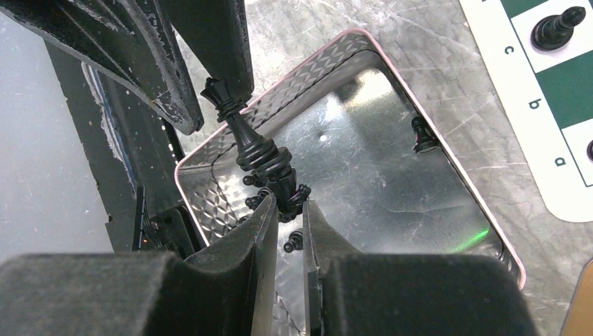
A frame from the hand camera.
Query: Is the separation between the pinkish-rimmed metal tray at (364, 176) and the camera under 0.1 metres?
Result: Nope
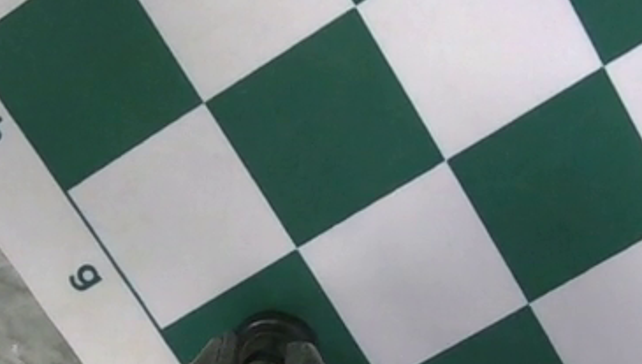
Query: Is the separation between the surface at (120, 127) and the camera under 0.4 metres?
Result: Yep
